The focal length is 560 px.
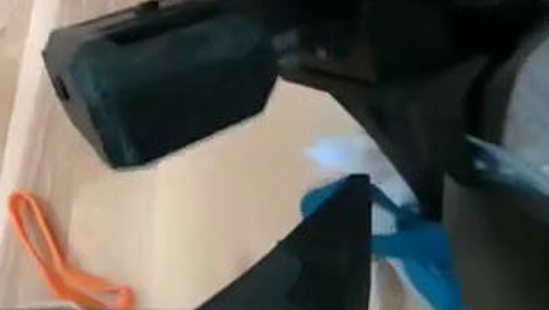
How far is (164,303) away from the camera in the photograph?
229 mm

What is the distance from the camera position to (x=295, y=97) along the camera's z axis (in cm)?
23.4

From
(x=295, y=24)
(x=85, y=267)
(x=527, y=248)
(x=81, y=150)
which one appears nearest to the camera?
(x=527, y=248)

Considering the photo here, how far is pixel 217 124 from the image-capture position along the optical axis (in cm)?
10.0

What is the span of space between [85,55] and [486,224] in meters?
0.068

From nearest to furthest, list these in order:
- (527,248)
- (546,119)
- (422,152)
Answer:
(527,248), (422,152), (546,119)

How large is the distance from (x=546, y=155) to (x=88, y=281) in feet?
0.611

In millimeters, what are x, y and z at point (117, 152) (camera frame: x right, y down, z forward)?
(-25, -1, 94)

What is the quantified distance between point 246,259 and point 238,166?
3.8 centimetres

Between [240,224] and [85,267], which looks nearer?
[240,224]

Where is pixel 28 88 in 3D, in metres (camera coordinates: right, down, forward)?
(-0.123, -0.035, 0.299)

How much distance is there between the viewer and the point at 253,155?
0.233m

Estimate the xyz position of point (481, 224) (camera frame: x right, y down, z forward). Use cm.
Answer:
(3.2, 1.1, 8.4)

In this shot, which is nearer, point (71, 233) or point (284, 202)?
point (284, 202)

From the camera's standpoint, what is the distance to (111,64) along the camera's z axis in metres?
0.093

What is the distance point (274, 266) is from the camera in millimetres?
70

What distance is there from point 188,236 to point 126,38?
0.147 m

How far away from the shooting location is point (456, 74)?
0.433 feet

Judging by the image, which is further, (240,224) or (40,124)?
(40,124)

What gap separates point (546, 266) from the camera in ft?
0.218

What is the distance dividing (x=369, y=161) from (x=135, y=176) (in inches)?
4.12

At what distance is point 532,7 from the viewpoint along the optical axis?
133 millimetres

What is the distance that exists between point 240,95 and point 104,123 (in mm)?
23
